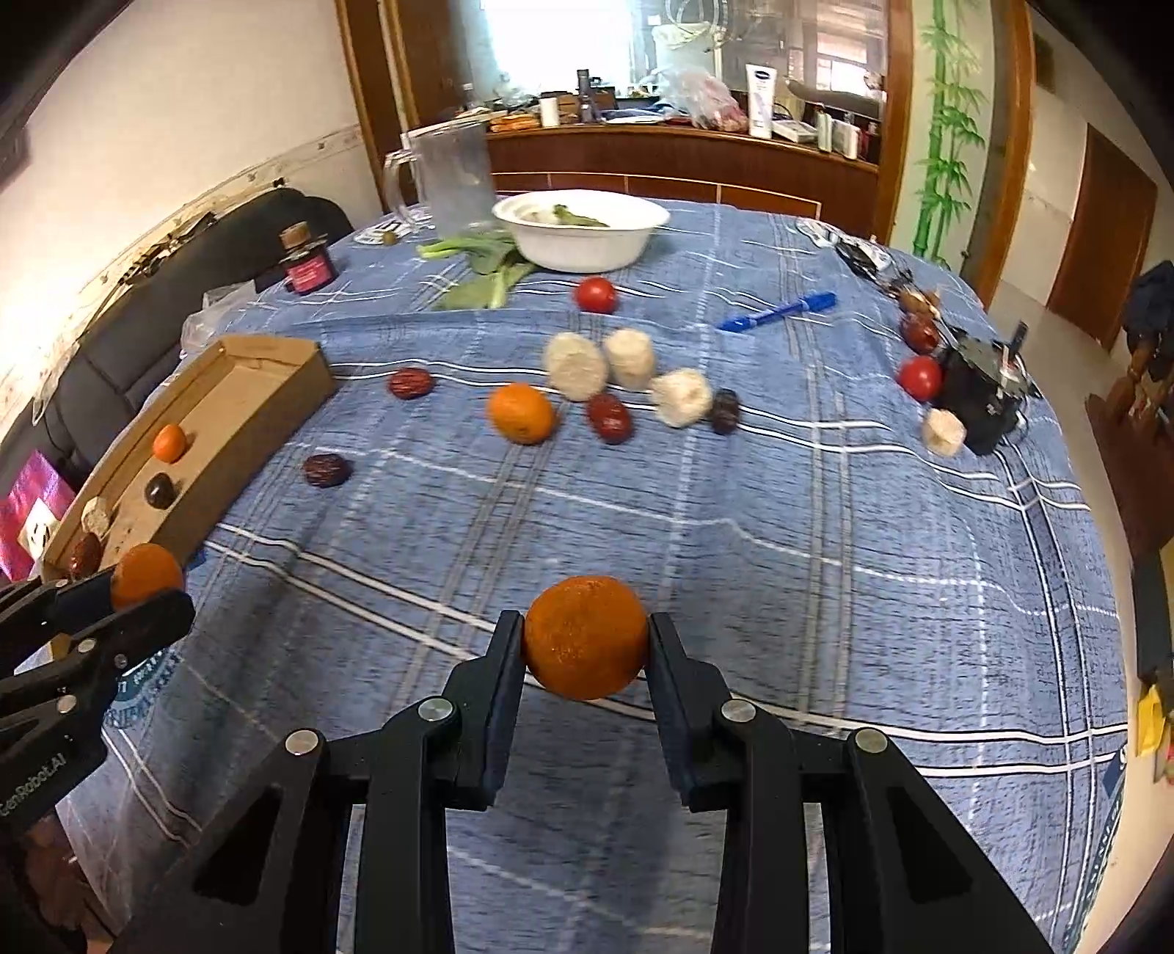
1. Relative to the camera, where is the dark jar? Axes are x right, y down, z forward; units are centimetres.
(-32.4, -28.5, 40.8)
